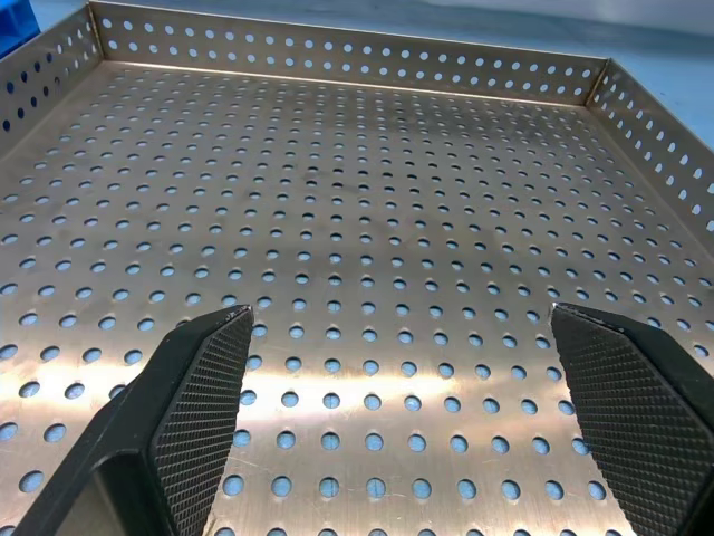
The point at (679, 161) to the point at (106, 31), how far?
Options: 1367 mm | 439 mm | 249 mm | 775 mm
439 mm

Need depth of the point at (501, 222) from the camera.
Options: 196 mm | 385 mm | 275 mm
275 mm

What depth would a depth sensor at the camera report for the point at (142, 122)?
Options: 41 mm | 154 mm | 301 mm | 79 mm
301 mm

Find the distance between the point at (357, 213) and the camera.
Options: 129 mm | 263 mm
263 mm

